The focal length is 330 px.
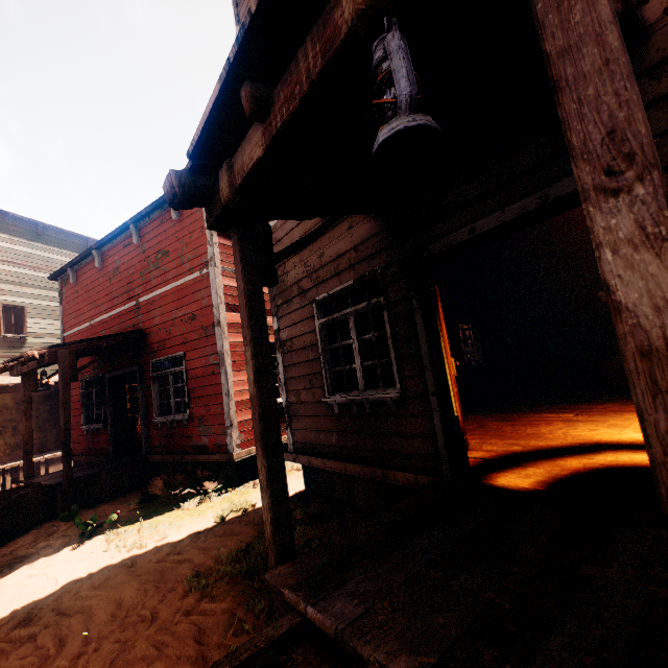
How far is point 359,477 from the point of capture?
14.9 feet

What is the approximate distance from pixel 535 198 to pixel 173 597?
4.84 m

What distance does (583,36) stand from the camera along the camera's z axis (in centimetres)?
85

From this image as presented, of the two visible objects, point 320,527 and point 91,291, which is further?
point 91,291

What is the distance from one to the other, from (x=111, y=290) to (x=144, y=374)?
298 centimetres

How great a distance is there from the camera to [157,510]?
607cm

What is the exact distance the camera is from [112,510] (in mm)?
6480

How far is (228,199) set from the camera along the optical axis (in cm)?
215

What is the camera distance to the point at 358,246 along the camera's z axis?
4246mm

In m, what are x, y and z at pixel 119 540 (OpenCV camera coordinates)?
(-3.12, 3.00, 4.86)

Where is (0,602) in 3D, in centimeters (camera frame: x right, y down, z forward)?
(-392, 316, 393)

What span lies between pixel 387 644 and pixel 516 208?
288 centimetres

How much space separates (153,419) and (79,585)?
4.87 meters

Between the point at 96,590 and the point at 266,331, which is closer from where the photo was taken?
the point at 266,331

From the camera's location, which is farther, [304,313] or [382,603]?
[304,313]

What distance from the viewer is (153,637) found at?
9.34 ft

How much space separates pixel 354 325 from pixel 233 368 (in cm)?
382

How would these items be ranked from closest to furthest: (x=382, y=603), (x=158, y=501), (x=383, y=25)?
(x=383, y=25) → (x=382, y=603) → (x=158, y=501)

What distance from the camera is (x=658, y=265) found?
759 millimetres

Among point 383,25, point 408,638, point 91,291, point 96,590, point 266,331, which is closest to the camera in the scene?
point 383,25

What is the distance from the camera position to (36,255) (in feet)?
49.0

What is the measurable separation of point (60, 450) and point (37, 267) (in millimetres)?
8055

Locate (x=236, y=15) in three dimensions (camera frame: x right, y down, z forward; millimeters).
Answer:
(-1972, -6444, 6750)
